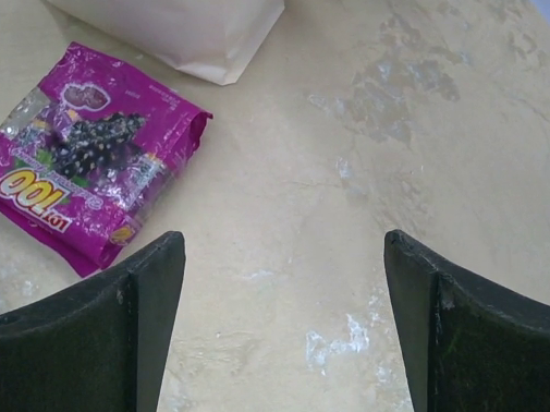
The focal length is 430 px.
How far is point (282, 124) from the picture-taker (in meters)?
0.437

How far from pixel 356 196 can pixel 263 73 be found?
16.6 centimetres

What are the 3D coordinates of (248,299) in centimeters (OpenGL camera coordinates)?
(-2.3, -8.2, -38.0)

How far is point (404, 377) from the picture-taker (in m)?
0.370

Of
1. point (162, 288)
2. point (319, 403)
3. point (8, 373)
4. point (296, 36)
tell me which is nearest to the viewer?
point (8, 373)

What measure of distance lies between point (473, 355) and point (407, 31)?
48.9 centimetres

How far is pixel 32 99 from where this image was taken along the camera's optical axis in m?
0.366

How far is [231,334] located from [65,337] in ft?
1.017

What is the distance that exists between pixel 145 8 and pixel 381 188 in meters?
0.268

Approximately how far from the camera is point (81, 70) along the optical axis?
36.7 cm

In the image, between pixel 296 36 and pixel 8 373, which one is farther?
pixel 296 36

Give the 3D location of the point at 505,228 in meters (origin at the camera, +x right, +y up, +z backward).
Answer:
(0.233, -0.023, -0.423)

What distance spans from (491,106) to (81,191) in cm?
42.9

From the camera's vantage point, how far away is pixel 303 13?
19.12 inches

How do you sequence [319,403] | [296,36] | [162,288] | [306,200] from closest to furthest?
[162,288] → [319,403] → [306,200] → [296,36]

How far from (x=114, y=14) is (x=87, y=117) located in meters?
0.096

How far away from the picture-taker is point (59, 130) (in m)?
0.359

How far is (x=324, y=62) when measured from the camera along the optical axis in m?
0.467

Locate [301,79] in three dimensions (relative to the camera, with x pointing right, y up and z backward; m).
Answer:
(0.028, 0.137, -0.457)

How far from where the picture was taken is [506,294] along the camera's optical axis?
0.292ft

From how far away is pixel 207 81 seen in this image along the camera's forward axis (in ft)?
1.460

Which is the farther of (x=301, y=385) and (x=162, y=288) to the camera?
(x=301, y=385)

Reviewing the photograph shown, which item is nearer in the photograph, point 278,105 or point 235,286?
point 235,286
